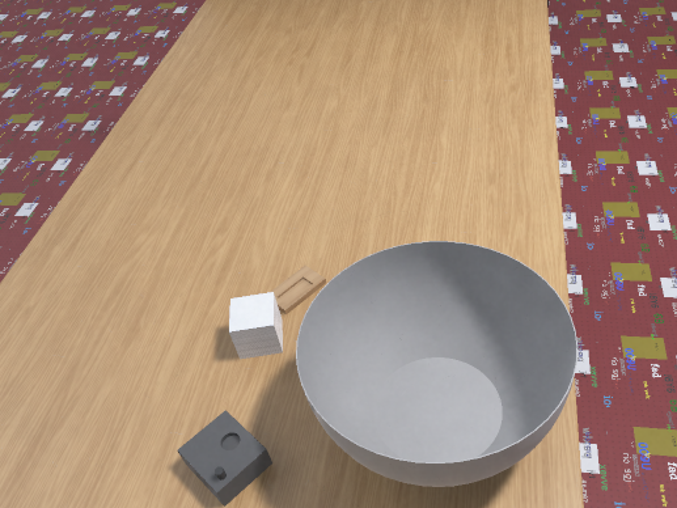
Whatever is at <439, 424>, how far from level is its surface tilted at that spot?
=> About 0 degrees
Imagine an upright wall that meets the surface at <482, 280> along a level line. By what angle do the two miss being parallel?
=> About 15 degrees
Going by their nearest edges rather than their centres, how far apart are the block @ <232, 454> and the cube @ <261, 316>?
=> About 8.4 centimetres
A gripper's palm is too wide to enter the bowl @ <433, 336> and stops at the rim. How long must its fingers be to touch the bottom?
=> About 11.7 centimetres
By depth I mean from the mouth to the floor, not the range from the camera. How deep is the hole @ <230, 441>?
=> About 0.6 centimetres
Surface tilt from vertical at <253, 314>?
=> About 90 degrees
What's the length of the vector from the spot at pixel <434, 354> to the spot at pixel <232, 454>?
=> About 23.1 centimetres
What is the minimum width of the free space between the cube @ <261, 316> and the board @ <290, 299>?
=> About 0.9 centimetres
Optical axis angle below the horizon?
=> About 43 degrees
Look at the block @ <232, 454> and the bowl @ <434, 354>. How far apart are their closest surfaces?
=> About 7.0 centimetres
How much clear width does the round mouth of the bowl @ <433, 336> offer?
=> About 24.1 centimetres
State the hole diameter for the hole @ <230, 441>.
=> About 1.9 centimetres
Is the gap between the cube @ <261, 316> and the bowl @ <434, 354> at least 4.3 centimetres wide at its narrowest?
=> Yes
